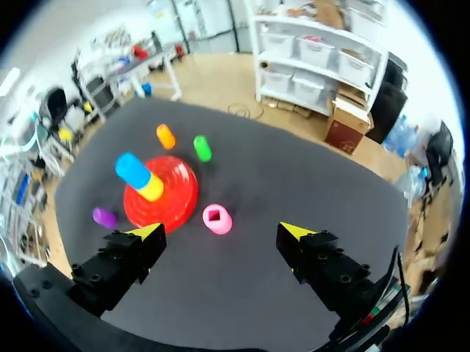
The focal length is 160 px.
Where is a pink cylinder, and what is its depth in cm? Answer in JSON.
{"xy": [216, 218], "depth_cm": 23.0}
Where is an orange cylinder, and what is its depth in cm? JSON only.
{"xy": [165, 136], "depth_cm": 34.5}
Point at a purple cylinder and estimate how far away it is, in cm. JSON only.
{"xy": [105, 218], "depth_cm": 25.0}
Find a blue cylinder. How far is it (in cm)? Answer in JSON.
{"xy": [131, 170], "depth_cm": 20.6}
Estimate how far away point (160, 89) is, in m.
2.167
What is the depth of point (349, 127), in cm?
91.3
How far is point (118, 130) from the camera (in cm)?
46.3
